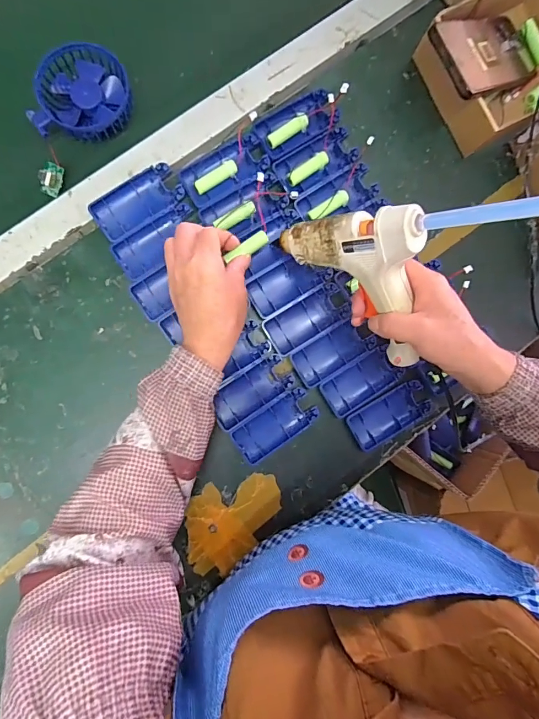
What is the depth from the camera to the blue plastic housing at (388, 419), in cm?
44.6
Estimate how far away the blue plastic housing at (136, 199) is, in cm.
41.4
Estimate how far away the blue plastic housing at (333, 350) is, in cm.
43.7
